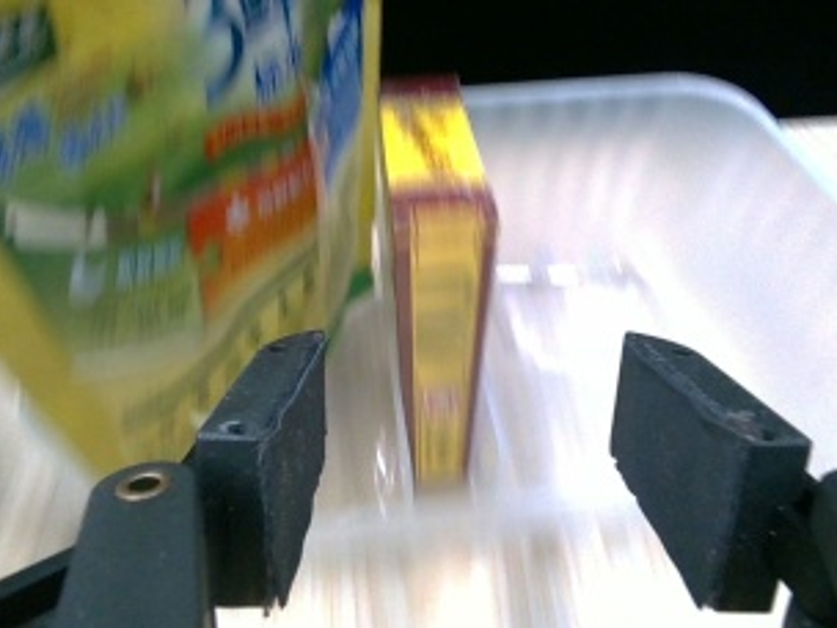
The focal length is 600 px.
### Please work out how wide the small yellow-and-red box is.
2.4 centimetres

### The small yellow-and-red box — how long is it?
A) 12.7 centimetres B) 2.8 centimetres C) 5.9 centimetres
A)

